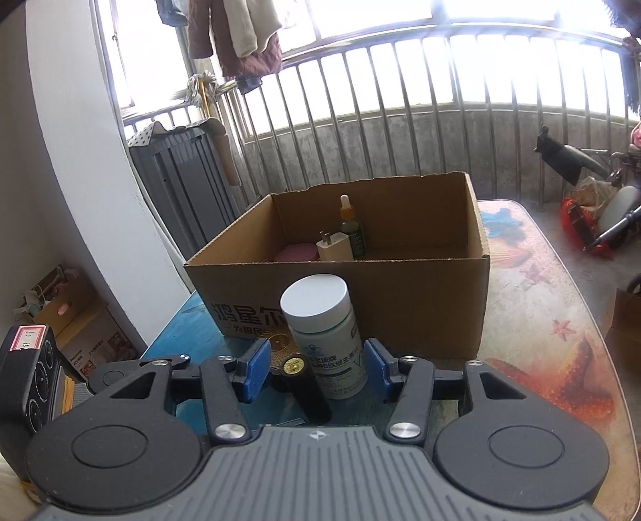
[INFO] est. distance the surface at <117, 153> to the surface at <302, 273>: 40 in
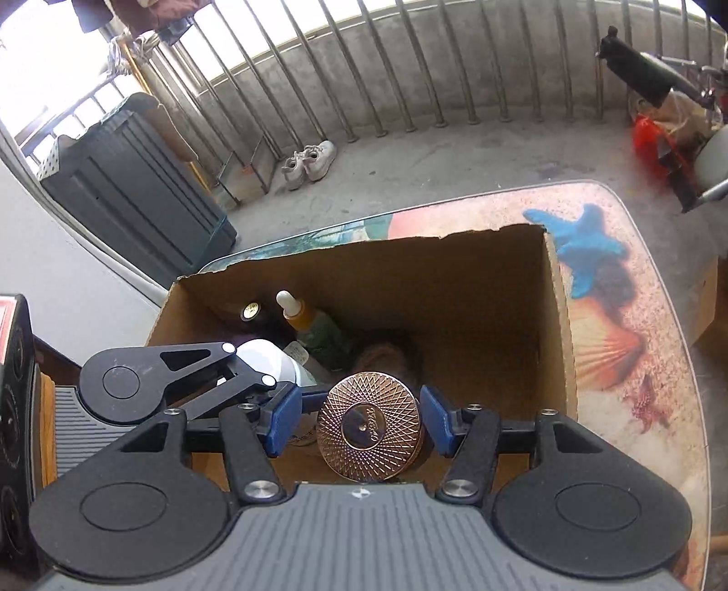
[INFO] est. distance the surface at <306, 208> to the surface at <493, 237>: 51 in
